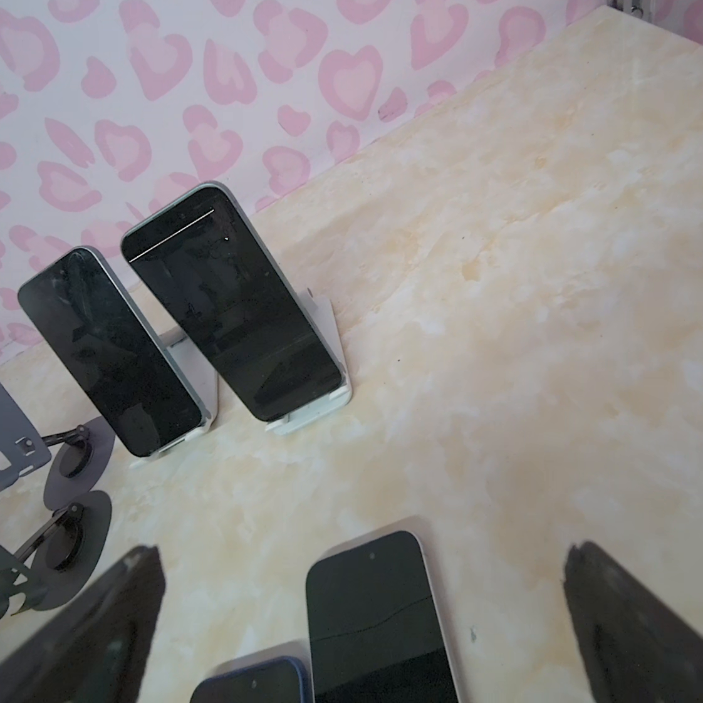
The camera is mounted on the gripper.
State whether the gripper appears to the left or right of the blue phone in the photo.
a: right
b: left
Answer:
a
Work out the camera-relative left/right, up/down and forward/back move that takes the blue phone at (273, 680) to the spot where the stand at (336, 398) is.
a: 1.1 inches right / 4.8 inches down / 3.1 inches forward
b: 1.1 inches left / 4.8 inches down / 3.1 inches forward
c: 1.1 inches right / 4.8 inches up / 3.1 inches forward
d: 1.1 inches left / 4.8 inches up / 3.1 inches forward
Answer:
c
